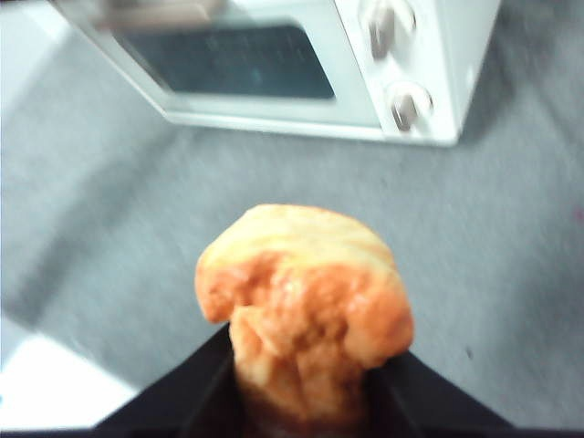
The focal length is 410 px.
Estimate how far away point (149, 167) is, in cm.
54.3
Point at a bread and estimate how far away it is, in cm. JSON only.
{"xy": [305, 306], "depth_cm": 7.7}
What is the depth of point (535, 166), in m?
0.339
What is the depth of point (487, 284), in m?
0.313
